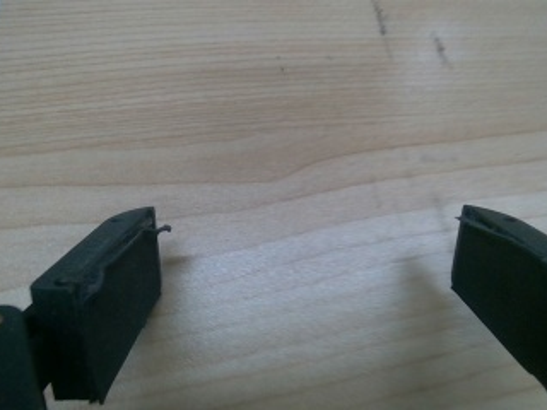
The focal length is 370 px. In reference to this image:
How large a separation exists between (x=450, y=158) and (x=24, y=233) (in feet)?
0.514

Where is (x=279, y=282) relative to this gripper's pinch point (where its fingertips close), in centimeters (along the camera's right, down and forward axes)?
(-0.6, 1.8, 1.0)

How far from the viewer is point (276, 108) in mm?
148

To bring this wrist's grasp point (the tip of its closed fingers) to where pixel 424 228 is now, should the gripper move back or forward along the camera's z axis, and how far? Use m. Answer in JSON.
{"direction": "forward", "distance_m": 0.020}

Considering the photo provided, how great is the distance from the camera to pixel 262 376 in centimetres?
11.3

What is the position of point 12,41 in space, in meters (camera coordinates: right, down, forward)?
(-0.109, -0.068, 0.152)

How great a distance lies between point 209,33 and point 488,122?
0.403 ft

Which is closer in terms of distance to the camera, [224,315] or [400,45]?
[224,315]

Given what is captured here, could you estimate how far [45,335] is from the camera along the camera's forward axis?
6.3cm

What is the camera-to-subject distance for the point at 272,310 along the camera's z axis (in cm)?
12.0

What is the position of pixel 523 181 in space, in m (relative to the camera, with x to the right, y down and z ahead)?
(0.096, -0.009, 0.142)

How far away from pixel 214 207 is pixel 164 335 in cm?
4.5

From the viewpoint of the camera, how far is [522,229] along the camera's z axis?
8.1 cm

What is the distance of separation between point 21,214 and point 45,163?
20 mm

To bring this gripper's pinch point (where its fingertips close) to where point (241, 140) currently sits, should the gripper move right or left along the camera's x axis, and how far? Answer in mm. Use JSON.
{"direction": "left", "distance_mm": 20}

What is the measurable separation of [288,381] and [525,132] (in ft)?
0.442

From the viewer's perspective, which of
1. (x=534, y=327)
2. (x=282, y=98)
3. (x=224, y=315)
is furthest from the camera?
(x=282, y=98)

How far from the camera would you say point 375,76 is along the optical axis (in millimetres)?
157

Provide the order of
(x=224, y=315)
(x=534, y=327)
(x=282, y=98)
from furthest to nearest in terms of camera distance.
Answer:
(x=282, y=98) > (x=224, y=315) > (x=534, y=327)

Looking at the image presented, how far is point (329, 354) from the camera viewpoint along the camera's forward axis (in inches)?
4.57

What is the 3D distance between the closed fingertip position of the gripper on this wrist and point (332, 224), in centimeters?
2.2

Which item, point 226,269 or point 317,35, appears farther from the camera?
point 317,35

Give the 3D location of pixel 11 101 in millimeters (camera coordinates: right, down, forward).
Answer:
(-102, -40, 142)

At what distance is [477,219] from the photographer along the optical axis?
0.091m

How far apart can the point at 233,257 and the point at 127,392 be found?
5.1cm

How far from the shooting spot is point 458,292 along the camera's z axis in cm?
9.6
